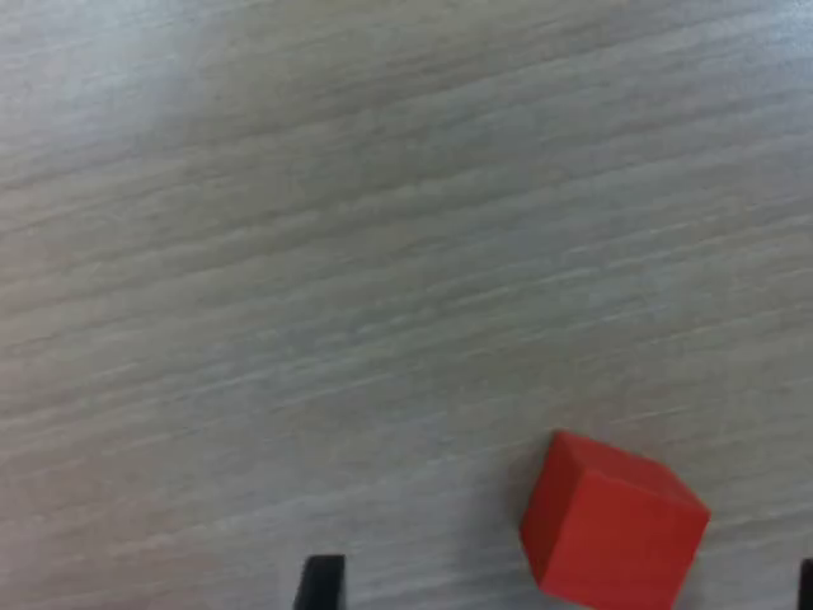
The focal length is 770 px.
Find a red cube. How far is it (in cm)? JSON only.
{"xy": [614, 526], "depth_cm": 14.5}
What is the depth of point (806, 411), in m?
0.168
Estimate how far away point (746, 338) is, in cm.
16.6
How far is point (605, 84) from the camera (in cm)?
15.7
